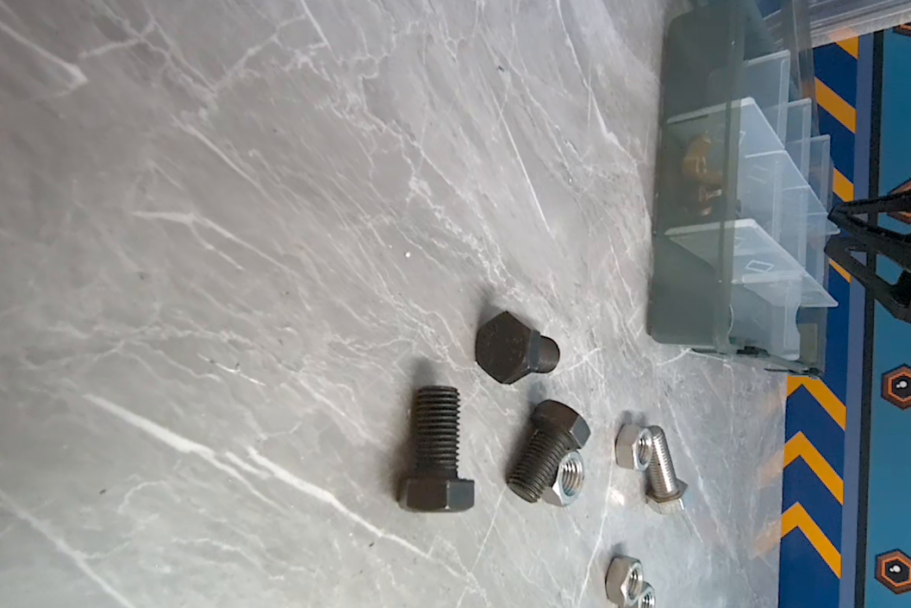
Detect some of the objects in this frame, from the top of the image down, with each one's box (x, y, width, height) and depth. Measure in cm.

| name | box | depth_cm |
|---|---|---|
| black hex bolt | [475, 311, 85, 73] | 22.6 |
| black hex bolt | [401, 385, 74, 127] | 19.1 |
| black hex bolt | [507, 400, 83, 103] | 25.2 |
| silver bolt | [646, 425, 41, 88] | 35.6 |

